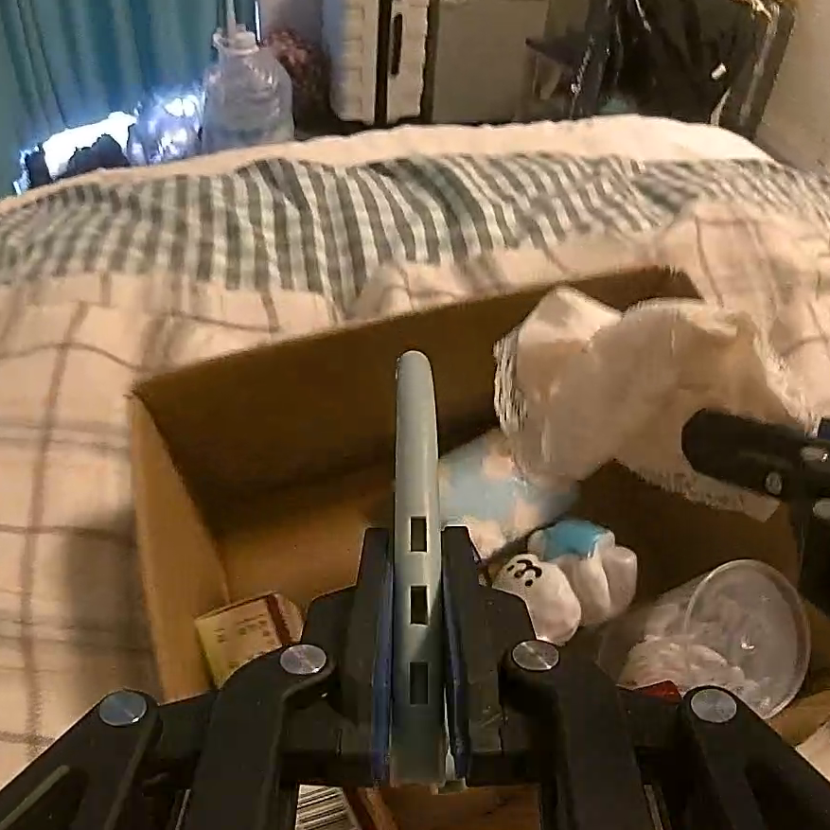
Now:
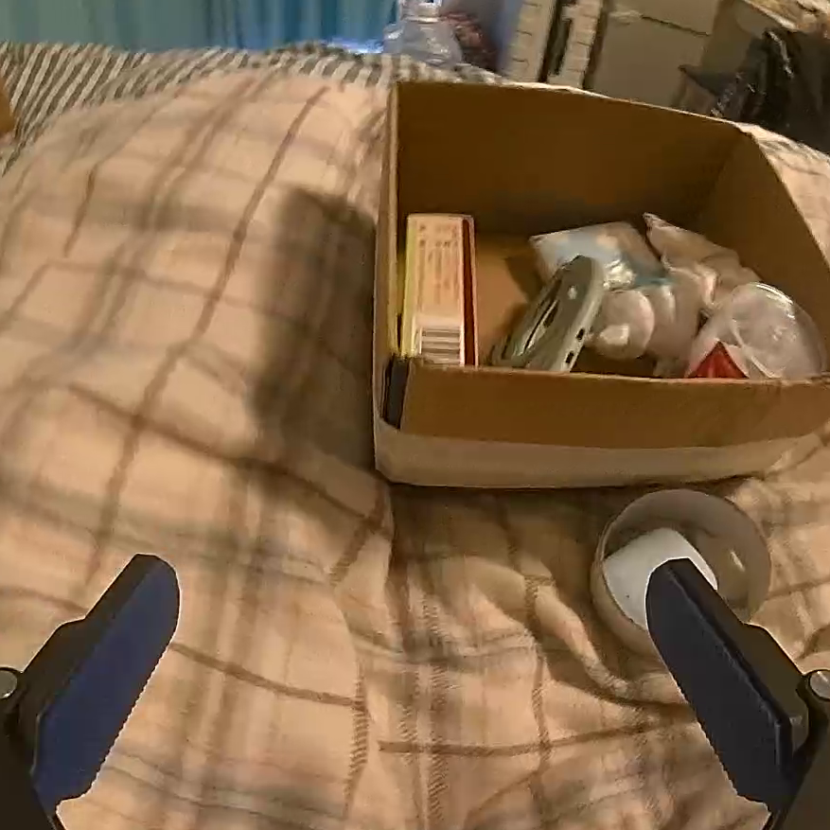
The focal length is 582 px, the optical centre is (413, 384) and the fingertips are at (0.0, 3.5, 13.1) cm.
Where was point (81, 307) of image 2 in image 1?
out of view
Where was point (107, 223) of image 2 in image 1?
out of view
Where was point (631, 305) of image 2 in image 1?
[546, 599]
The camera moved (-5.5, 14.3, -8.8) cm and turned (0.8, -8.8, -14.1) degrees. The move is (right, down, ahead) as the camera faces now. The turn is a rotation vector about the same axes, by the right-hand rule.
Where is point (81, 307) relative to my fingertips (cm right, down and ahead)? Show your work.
Match in image 1: out of view, so can't triangulate
Depth ~ 24.3 cm
Right of the camera ~ -15.8 cm
Down from the camera ~ -3.7 cm
Offset = (right, down, depth) - fingertips = (-15.8, -3.7, 24.3) - (0.0, 3.5, 13.1) = (-15.8, -7.2, 11.2) cm
Between the fingers? no
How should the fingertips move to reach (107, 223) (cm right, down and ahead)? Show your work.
Match in image 1: out of view, so can't triangulate
Depth ~ 27.5 cm
Right of the camera ~ -16.6 cm
Down from the camera ~ -8.7 cm
Offset = (right, down, depth) - fingertips = (-16.6, -8.7, 27.5) - (0.0, 3.5, 13.1) = (-16.6, -12.2, 14.4) cm
Between the fingers? no
